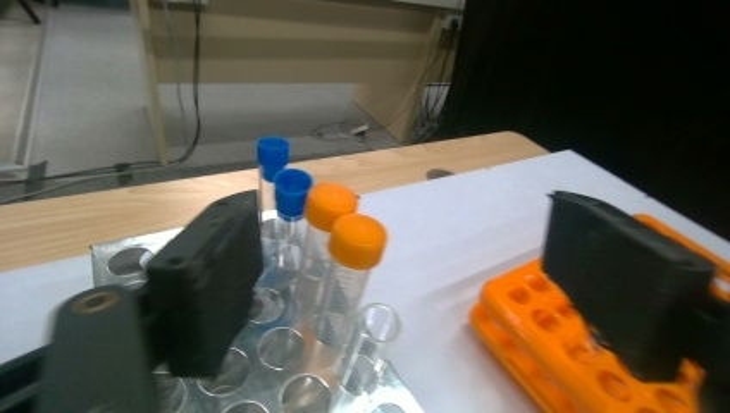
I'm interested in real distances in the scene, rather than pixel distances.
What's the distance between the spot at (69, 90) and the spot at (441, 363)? 2.31 m
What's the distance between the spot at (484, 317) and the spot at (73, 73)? 2.54 m
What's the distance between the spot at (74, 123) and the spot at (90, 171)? 0.41 m
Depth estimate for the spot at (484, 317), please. 0.25 m
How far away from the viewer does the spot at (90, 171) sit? 1.39 m
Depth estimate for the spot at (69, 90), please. 1.85 m
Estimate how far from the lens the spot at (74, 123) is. 1.62 m
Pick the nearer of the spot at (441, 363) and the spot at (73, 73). The spot at (441, 363)
